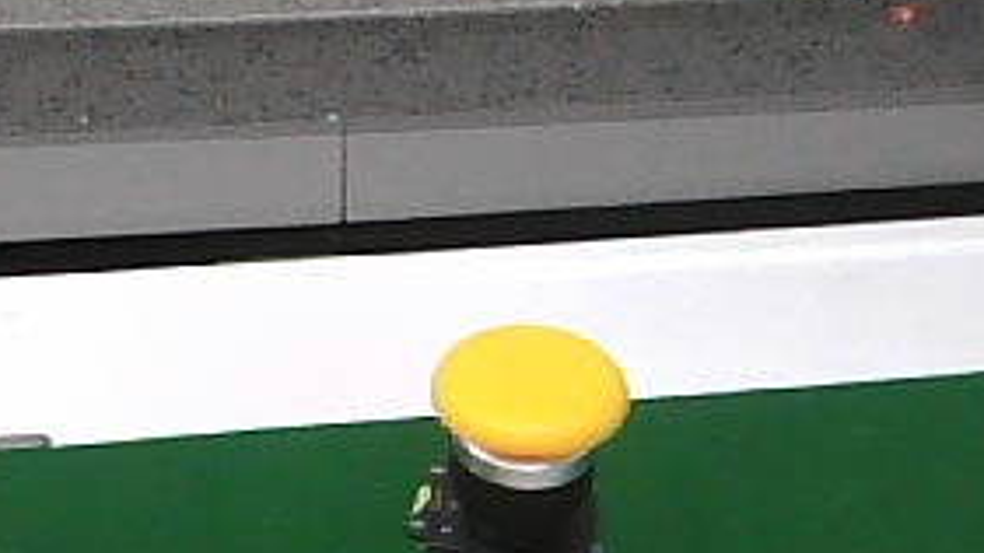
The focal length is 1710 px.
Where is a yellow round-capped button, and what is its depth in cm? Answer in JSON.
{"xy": [527, 393], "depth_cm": 32.9}
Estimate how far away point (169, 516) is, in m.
0.41
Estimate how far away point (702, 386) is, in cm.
55.5
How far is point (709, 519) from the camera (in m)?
0.41
